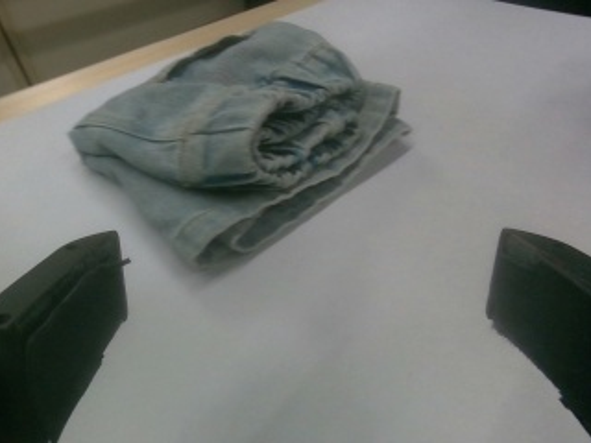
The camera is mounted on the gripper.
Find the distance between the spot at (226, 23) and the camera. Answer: approx. 20.8in
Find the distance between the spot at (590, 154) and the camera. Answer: approx. 11.2in
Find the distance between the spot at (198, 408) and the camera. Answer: approx. 6.4in
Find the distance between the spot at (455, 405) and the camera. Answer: approx. 6.6in
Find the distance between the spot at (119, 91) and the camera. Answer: approx. 13.9in
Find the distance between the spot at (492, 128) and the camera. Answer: approx. 12.1in
